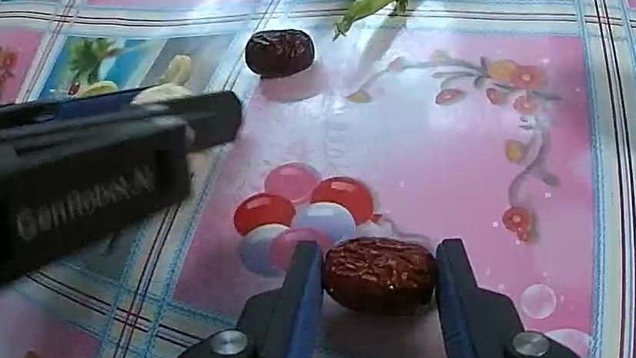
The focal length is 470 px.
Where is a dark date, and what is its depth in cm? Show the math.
Location: (366, 274)
Edge pixels: (377, 314), (381, 238)
Size in pixels = sqrt((381 - 377)**2 + (314 - 238)**2) = 76 px
Real size ~ 1.9 cm
Depth = focal length * real size / size in pixels = 470 * 1.9 / 76 = 11.8 cm
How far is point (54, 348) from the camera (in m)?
0.12
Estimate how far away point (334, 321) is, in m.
0.12
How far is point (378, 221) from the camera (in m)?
0.13
